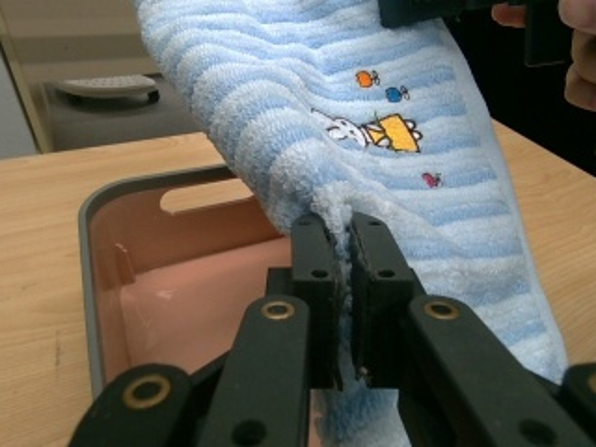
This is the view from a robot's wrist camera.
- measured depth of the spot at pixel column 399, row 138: 0.182 metres
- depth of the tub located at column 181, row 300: 0.320 metres
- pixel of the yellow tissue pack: no yellow tissue pack in this image
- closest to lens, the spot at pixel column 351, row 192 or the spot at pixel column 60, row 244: the spot at pixel column 351, row 192
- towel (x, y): column 365, row 121
